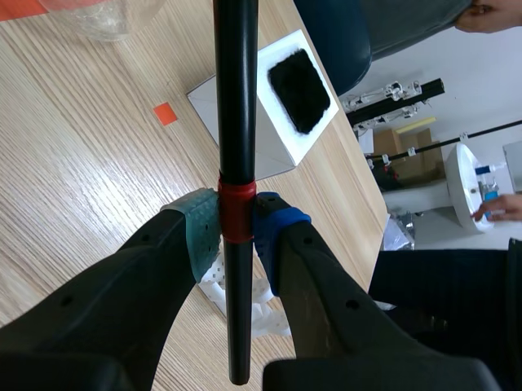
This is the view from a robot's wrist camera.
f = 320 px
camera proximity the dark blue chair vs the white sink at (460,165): dark blue chair
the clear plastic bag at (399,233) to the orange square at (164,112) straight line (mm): 1988
